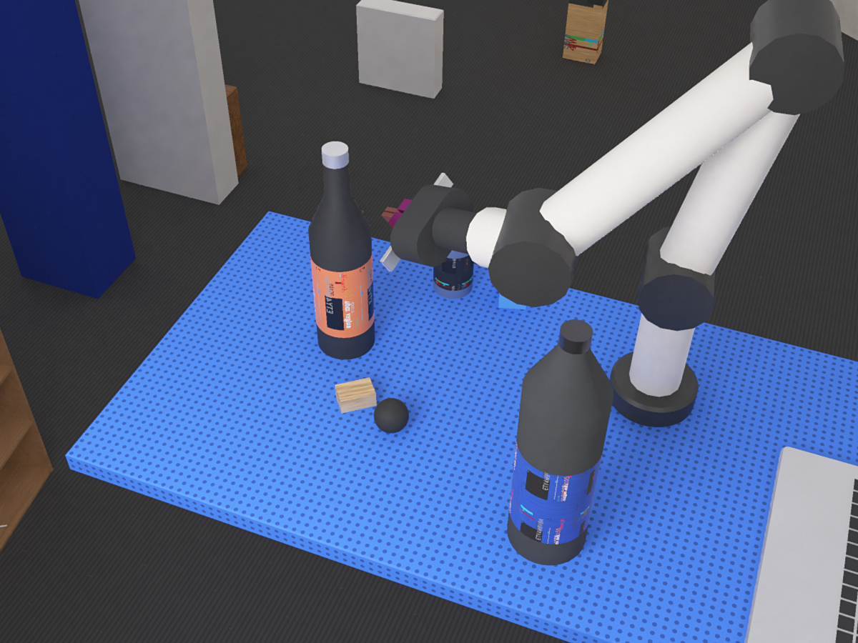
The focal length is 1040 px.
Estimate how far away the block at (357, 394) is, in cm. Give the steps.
True span ≈ 4.8 cm
Edges: (336, 399), (375, 390)
Span in pixels = √((375 - 336)² + (399 - 390)²) = 40 px
Depth = focal length × true span / span in pixels = 1040 × 4.8 / 40 = 124.8 cm
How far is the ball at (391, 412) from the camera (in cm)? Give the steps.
True span ≈ 4.2 cm
Edges: (391, 398), (391, 433)
Span in pixels = 433 - 398 = 35 px
Depth = focal length × true span / span in pixels = 1040 × 4.2 / 35 = 124.8 cm
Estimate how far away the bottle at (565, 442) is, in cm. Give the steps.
True span ≈ 8.5 cm
Edges: (516, 437), (603, 446)
Span in pixels = √((603 - 516)² + (446 - 437)²) = 87 px
Depth = focal length × true span / span in pixels = 1040 × 8.5 / 87 = 101.6 cm
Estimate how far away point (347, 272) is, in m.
1.251
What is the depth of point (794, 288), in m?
2.841
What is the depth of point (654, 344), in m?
1.211
